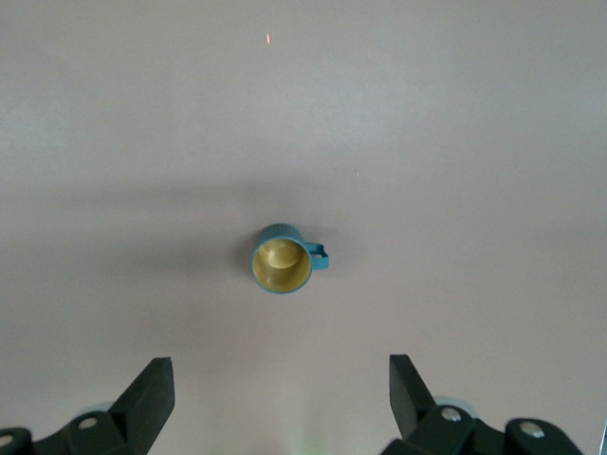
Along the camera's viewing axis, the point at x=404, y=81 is 21 inches out.
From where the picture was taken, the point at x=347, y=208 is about 23 inches away.
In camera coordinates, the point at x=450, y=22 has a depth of 20 inches.
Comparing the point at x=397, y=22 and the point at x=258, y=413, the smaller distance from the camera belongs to the point at x=397, y=22.
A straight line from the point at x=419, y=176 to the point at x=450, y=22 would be 9 inches long.
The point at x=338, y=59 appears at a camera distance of 20 inches.
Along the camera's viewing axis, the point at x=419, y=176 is 22 inches out.
